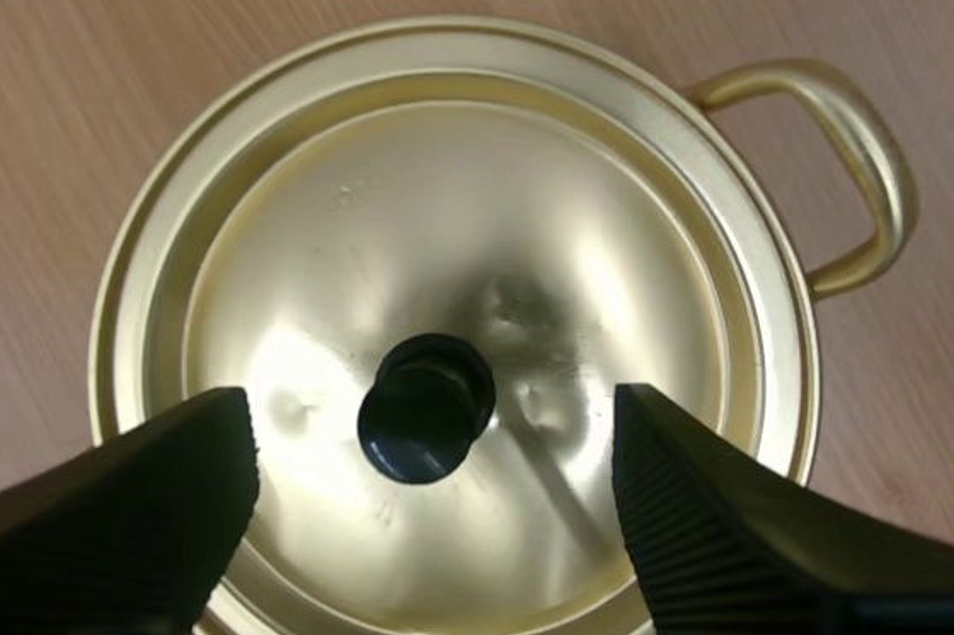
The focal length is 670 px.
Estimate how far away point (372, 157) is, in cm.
15.5
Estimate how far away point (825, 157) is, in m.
0.21
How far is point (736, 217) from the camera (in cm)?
14.8
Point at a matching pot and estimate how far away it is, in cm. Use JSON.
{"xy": [883, 176], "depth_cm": 12.7}
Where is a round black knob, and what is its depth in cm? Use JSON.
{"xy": [428, 409], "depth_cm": 12.5}
